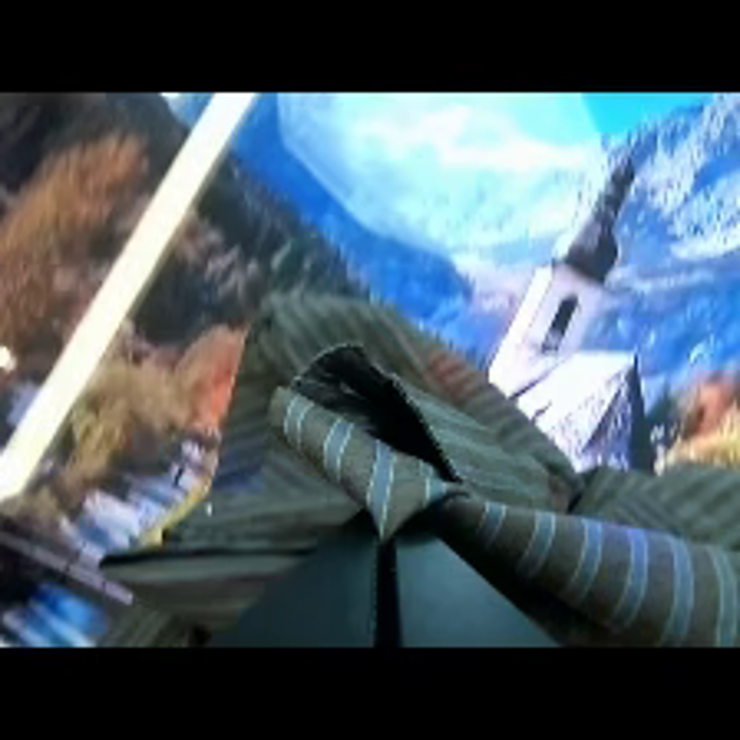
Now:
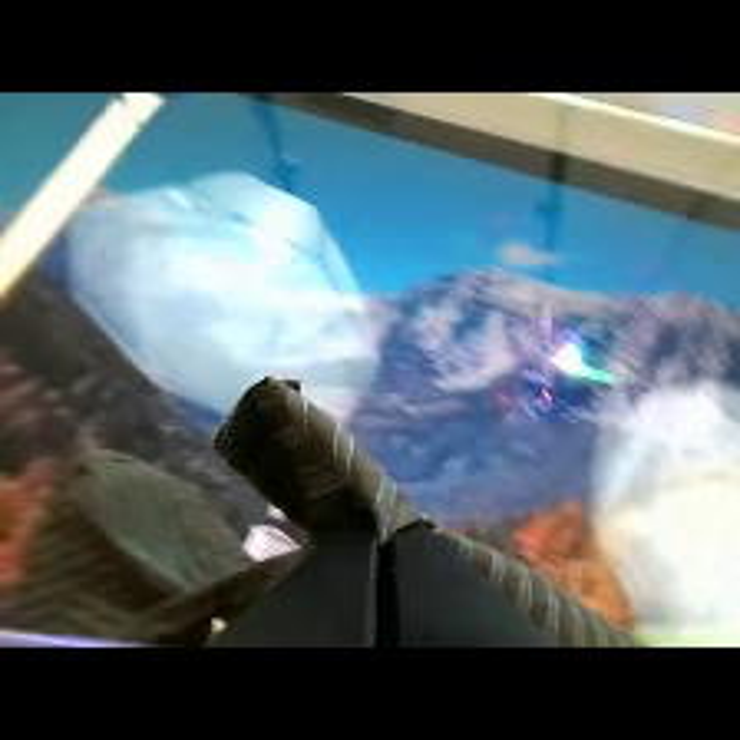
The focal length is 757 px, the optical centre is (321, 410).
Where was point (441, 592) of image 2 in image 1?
on the gripper
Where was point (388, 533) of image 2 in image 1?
on the gripper
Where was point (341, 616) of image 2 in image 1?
on the gripper
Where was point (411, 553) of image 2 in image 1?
on the gripper
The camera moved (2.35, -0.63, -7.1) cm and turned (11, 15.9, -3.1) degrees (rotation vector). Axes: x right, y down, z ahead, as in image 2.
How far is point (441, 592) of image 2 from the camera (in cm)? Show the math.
Same point in image 1: it moves with the camera, so can't triangulate
Depth: about 11.9 cm
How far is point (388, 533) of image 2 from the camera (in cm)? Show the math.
Same point in image 1: it moves with the camera, so can't triangulate
Depth: about 14.7 cm
